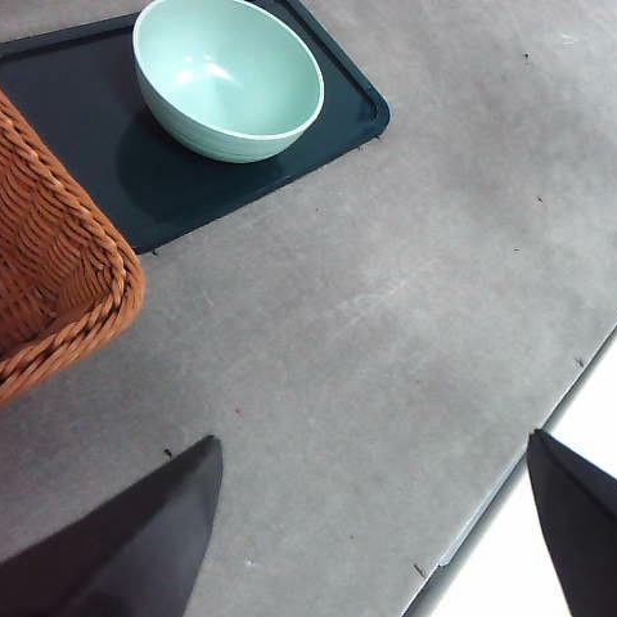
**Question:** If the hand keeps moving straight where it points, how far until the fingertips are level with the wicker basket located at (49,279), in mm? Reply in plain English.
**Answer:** The forward offset of the wicker basket located at (49,279) from the gripper's fingertips along the gripper's pointing direction is 186 mm.

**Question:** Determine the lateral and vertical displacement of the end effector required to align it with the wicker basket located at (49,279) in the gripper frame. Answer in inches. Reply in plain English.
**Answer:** In the gripper frame, pointing the fingers straight at the wicker basket located at (49,279) calls for a shift of 6.7 in left and 0.8 in down.

